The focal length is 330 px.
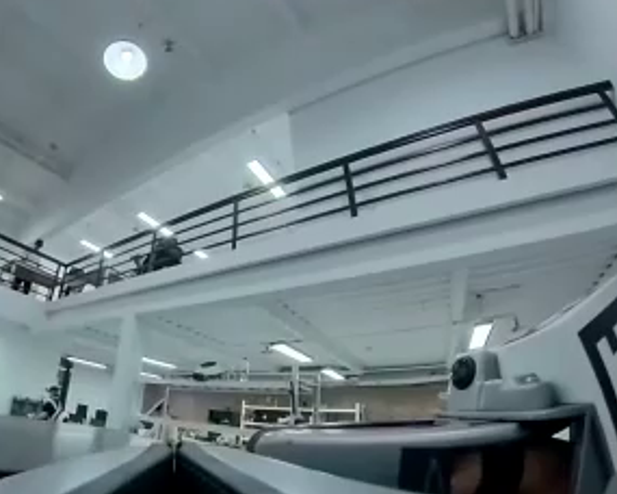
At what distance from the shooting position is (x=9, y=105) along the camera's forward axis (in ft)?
10.79

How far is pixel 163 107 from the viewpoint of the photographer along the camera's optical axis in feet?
13.62

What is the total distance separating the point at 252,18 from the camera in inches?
138.48

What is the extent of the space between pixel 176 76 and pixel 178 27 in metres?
0.67

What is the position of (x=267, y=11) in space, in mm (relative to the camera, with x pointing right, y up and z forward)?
(-272, 2716, 3497)

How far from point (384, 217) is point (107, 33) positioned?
3709 millimetres

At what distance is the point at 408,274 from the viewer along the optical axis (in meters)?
2.71

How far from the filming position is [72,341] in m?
3.99

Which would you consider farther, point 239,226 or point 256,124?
point 256,124

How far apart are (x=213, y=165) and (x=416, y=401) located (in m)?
5.21

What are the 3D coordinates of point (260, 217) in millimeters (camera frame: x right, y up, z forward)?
(-489, 315, 3523)

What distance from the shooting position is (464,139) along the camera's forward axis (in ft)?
9.66

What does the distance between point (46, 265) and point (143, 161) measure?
2492 millimetres

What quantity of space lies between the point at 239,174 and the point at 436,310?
2875mm

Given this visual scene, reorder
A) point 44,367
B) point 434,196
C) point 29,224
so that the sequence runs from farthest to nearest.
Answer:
point 29,224 > point 44,367 > point 434,196

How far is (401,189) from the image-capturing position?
3038 millimetres

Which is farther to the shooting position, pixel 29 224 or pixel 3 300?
pixel 29 224

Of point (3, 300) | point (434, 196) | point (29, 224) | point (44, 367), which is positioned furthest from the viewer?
point (29, 224)

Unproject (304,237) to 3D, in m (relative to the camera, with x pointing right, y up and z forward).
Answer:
(-0.034, 0.085, 2.962)

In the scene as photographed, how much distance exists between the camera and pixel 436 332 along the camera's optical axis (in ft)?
14.24

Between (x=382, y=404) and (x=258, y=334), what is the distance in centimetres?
307.8

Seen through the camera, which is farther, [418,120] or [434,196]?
[418,120]

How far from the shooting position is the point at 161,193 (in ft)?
14.20
